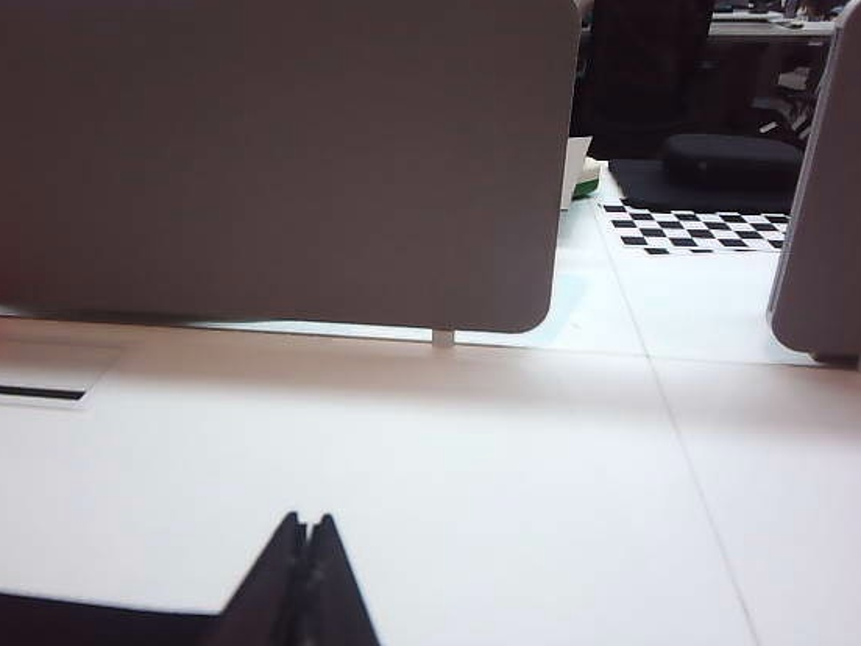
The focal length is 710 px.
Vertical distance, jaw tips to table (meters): 0.298
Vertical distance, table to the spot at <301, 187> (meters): 0.166
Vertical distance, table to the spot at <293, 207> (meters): 0.147
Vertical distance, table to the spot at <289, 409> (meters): 0.000
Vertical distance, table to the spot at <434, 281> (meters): 0.076
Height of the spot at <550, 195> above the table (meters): 0.167
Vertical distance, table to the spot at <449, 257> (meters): 0.101
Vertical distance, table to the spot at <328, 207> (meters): 0.148
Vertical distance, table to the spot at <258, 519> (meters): 0.000
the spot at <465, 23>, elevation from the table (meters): 0.311
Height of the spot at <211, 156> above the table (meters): 0.194
